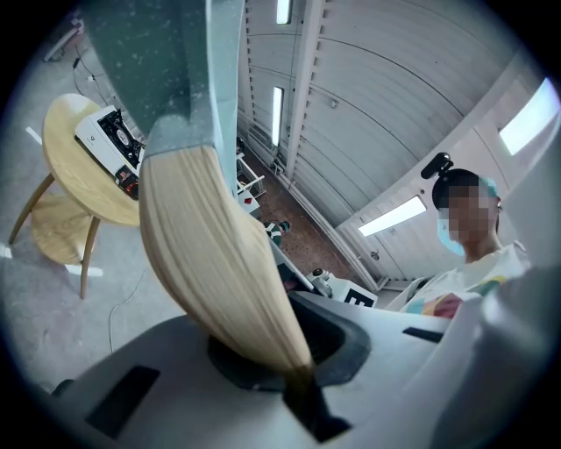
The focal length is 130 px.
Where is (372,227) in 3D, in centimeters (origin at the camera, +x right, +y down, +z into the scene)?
(137.9, 4.5, 178.8)

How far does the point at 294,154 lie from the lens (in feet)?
9.449

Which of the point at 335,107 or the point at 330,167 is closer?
the point at 335,107

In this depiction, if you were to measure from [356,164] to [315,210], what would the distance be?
4.943 feet

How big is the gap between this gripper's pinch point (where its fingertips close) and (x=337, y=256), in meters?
3.379

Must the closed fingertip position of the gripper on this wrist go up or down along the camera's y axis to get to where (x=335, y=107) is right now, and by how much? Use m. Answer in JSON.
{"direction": "up", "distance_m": 1.752}

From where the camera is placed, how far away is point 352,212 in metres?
2.475

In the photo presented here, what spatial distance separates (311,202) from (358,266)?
6.622ft

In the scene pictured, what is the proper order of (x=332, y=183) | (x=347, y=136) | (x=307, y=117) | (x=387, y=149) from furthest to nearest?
1. (x=332, y=183)
2. (x=307, y=117)
3. (x=347, y=136)
4. (x=387, y=149)

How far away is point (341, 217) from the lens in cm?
286.5

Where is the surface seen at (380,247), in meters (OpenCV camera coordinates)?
(1.963, 0.463, 2.266)

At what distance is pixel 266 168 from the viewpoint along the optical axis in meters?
3.890

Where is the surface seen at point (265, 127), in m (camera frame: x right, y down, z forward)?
(-0.487, -2.738, 3.220)

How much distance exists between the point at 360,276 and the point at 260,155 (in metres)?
4.424

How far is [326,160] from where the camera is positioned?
90.63 inches

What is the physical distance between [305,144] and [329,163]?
672 mm

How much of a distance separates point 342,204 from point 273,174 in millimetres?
2188

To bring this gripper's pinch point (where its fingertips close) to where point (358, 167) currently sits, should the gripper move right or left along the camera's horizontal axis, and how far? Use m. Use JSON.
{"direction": "right", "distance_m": 1.189}

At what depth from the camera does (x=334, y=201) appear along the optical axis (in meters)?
2.796

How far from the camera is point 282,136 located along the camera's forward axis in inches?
114.25

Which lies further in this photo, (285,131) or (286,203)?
(286,203)

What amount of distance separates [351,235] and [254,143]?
149.79 inches

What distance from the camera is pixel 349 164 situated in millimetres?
1948

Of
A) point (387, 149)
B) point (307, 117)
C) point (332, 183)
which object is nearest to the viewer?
point (387, 149)

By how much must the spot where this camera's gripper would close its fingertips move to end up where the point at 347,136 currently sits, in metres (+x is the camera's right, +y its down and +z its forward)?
(0.965, -1.377, 1.537)

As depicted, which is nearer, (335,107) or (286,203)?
(335,107)

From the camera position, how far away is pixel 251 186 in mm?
3161
